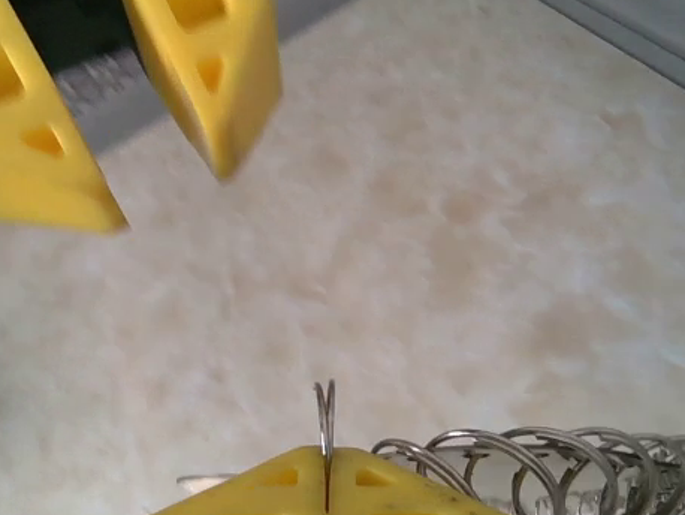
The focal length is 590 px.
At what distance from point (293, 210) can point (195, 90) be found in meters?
0.445

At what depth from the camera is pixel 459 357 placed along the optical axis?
41.5cm

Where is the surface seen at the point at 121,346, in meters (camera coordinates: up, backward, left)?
(-0.080, -0.523, 0.198)

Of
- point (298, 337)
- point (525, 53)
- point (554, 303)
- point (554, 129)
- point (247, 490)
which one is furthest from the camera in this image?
point (525, 53)

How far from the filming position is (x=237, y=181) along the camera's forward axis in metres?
0.595

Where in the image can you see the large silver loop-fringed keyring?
(596,490)

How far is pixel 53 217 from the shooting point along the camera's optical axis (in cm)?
10.5

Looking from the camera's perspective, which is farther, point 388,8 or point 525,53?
point 388,8

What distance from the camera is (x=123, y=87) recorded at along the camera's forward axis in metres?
0.711

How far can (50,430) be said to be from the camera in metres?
0.497

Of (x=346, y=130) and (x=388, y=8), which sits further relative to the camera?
(x=388, y=8)

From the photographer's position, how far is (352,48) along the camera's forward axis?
0.658m

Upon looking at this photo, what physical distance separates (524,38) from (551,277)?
272mm

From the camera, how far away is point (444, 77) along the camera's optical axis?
58.1cm

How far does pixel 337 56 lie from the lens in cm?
65.7

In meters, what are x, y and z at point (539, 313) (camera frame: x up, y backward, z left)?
(-0.039, -0.414, -0.137)

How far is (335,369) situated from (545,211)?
0.201m

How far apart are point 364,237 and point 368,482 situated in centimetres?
42.4
